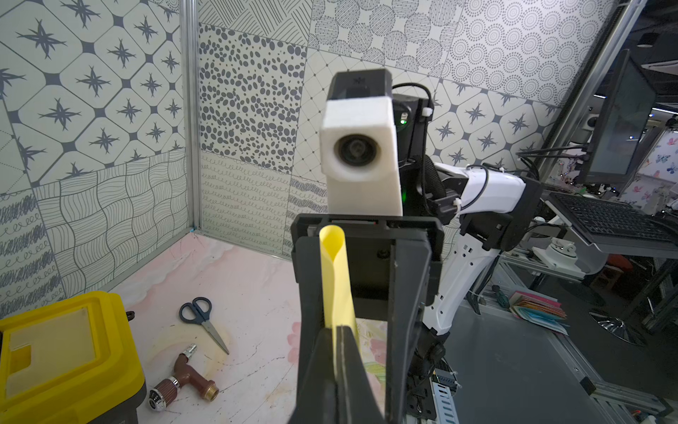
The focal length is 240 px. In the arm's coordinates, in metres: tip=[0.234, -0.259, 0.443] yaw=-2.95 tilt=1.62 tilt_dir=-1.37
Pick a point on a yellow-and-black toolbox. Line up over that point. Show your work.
Yellow-and-black toolbox: at (55, 348)
Spot straight below the gripper: below the picture
Offset right in the picture: about -0.320 m
Offset up in the picture: about 0.137 m
Picture right, in the arm's axes = (cos(yaw), sin(yaw)) = (cos(-2.95), sin(-2.95)) = (-0.982, -0.190)
Picture up, in the arm's axes = (-sin(yaw), cos(yaw)) = (0.190, -0.982)
Move = offset right * picture right + offset up * picture up = -0.320 * (-0.982, -0.190) + 0.137 * (0.190, -0.982) = (0.340, -0.074) m
Target = tip + move = (0.234, -0.259) + (0.340, -0.074) = (0.574, -0.333) m
Length of the move = sqrt(0.340^2 + (-0.074)^2) = 0.348 m
Already lined up (within 0.02 m)? 0.348 >= 0.02, so no
